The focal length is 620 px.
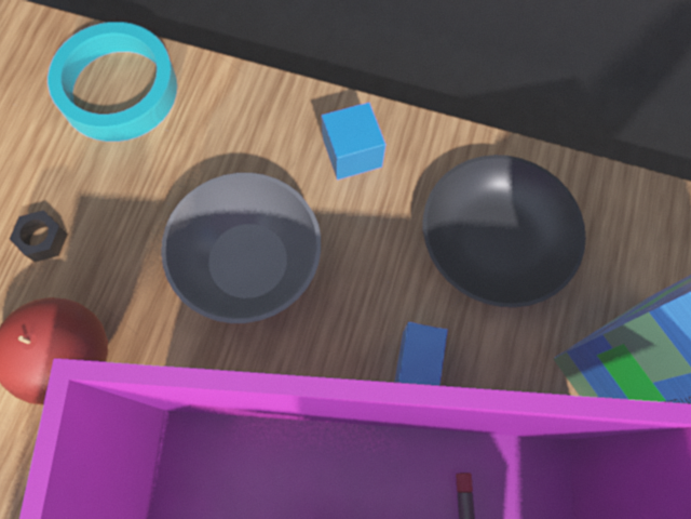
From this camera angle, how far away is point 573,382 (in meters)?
0.441

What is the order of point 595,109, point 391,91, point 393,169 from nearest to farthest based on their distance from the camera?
point 393,169 < point 595,109 < point 391,91

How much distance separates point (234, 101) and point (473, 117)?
27.2 cm

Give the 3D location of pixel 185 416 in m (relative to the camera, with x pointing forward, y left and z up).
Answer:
(0.434, 0.112, -0.110)

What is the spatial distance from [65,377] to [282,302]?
0.184 meters

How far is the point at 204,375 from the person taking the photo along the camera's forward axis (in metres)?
0.278

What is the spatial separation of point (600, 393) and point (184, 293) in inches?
11.35

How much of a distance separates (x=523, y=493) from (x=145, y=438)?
253mm

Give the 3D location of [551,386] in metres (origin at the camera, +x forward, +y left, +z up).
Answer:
(0.448, -0.148, -0.091)

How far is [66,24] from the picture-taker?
537 mm

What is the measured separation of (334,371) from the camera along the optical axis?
1.471 ft

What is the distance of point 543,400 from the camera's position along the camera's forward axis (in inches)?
10.90

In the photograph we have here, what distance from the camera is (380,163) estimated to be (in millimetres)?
492

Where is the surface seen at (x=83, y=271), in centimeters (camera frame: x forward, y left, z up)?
(46.8, 19.8, -0.9)

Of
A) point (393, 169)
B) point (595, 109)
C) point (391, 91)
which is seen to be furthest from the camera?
point (391, 91)

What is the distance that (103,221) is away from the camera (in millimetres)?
481

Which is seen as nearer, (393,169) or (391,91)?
(393,169)

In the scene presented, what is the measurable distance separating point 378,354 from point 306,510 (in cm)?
11.7

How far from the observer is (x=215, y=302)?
1.470 ft

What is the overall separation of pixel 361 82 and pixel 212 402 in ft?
1.403

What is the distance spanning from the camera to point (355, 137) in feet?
1.524

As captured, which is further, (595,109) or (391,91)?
(391,91)
